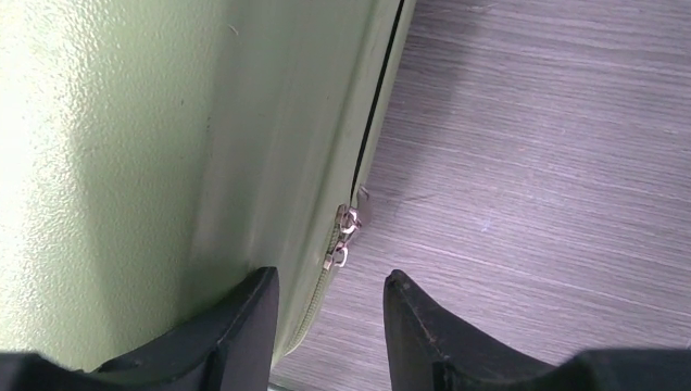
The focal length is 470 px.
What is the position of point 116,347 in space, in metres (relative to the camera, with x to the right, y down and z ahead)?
(-0.051, 0.034, 0.102)

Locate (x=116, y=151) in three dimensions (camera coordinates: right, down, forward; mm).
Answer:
(-46, -9, 93)

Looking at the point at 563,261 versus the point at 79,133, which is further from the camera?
the point at 563,261

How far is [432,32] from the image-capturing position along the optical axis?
0.944 feet

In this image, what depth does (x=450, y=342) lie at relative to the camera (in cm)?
8.5

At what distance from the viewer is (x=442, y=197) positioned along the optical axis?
1.020ft

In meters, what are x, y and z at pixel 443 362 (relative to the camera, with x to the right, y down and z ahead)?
(0.016, 0.027, 0.074)

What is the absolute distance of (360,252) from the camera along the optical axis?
1.100 ft

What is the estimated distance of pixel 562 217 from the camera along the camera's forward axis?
0.973 ft

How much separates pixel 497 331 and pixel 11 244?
0.300 m

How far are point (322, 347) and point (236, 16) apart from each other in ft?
1.022

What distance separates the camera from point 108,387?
0.042m

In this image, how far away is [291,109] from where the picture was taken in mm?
116

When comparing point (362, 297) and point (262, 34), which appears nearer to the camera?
point (262, 34)

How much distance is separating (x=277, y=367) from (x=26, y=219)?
1.028ft

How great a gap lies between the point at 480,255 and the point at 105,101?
269 mm

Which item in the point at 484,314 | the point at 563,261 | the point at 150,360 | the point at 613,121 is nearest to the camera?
the point at 150,360

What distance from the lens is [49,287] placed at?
0.099 meters

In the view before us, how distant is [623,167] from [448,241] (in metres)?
0.113

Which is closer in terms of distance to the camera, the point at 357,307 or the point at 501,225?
the point at 501,225

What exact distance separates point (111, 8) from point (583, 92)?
26.3 cm

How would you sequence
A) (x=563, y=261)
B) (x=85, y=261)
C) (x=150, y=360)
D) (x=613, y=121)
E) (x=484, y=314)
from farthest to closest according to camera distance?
(x=484, y=314) → (x=563, y=261) → (x=613, y=121) → (x=85, y=261) → (x=150, y=360)

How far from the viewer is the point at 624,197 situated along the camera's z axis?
28.5cm
